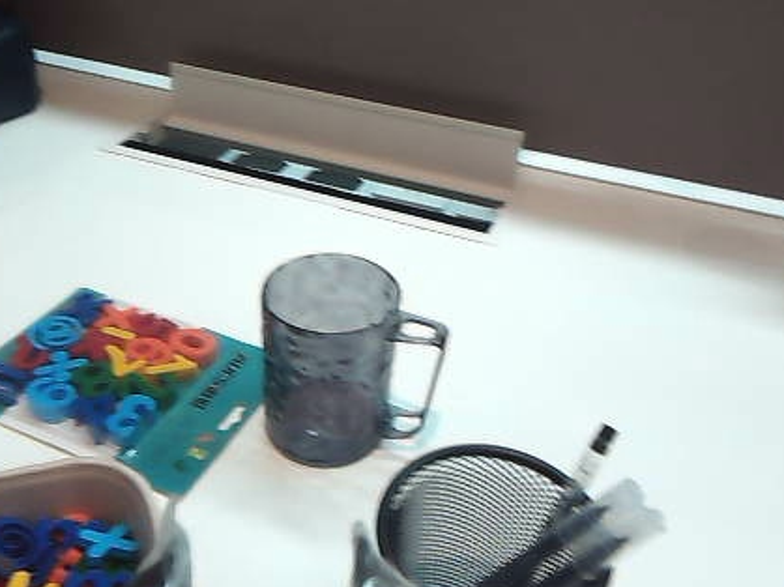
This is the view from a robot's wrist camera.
The straight-line distance between the gripper tips and the pen container at pixel (481, 548) is 315mm.
